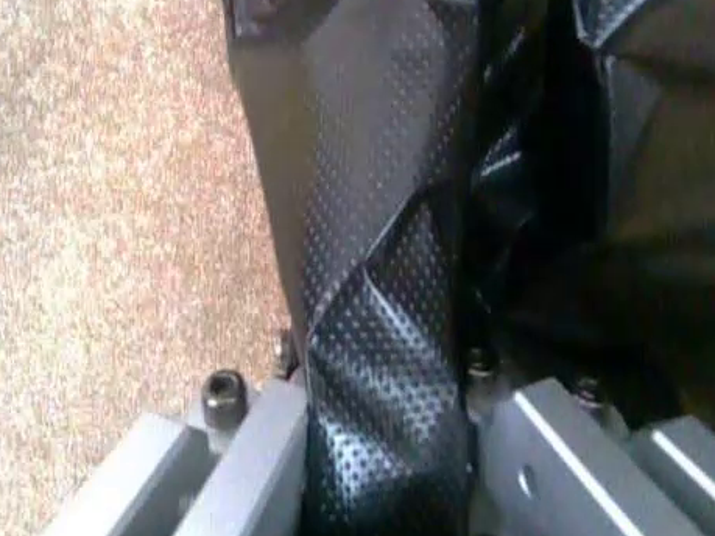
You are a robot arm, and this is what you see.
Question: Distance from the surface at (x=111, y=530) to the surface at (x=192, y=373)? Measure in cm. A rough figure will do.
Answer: About 25 centimetres

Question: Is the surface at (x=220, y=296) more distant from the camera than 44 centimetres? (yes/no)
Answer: No

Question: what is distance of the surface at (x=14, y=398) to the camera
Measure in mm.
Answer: About 269 millimetres

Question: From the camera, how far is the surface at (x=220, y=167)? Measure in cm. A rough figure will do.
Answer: About 32 centimetres

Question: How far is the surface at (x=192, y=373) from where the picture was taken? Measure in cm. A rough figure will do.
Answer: About 30 centimetres

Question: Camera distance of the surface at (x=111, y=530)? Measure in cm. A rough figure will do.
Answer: About 6 centimetres

